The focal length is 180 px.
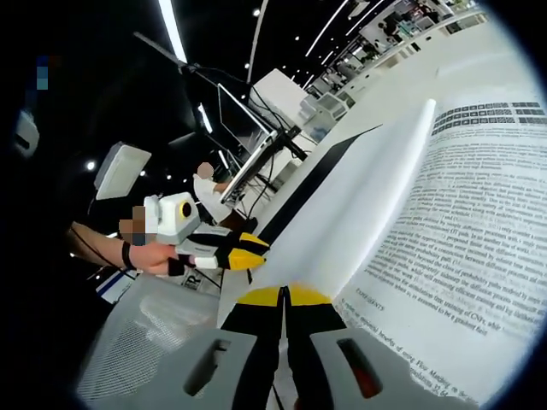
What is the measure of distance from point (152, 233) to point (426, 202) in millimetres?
313

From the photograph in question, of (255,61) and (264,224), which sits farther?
(255,61)

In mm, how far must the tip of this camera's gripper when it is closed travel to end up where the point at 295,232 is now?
110

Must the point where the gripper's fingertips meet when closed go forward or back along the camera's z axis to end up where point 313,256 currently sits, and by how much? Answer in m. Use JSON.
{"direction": "forward", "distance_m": 0.030}

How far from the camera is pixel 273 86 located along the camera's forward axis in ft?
12.651

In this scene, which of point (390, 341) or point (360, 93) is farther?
point (360, 93)

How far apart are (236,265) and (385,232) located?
188 mm

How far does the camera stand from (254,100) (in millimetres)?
4162

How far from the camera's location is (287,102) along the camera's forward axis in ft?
12.735

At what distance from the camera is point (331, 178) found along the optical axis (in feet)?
0.868

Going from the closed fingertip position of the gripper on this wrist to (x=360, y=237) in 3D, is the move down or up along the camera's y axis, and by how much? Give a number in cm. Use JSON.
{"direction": "up", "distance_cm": 4.2}

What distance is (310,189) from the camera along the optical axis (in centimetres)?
31.8

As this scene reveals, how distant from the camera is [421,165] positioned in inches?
3.98

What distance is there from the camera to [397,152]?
0.144 meters

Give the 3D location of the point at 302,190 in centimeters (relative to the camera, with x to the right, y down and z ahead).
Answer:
(4.3, -3.8, 35.7)

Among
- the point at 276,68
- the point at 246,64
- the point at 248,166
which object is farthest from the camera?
the point at 276,68

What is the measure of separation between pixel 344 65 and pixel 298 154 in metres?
4.654

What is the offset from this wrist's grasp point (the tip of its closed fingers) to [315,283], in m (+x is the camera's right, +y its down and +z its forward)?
(0.022, -0.007, -0.002)

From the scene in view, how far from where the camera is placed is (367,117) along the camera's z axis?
335 millimetres

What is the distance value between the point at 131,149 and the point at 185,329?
3008 millimetres

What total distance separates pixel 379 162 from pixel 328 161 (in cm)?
18.3

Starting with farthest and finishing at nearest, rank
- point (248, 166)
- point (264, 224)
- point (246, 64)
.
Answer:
point (246, 64), point (248, 166), point (264, 224)

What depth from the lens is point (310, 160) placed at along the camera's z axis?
506 millimetres

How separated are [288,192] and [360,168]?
0.250 m

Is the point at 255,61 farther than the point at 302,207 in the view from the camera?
Yes

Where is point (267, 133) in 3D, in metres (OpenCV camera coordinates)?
(-0.040, -0.221, 0.494)

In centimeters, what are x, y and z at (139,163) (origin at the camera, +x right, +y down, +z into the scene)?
(-247.2, -80.0, 237.5)
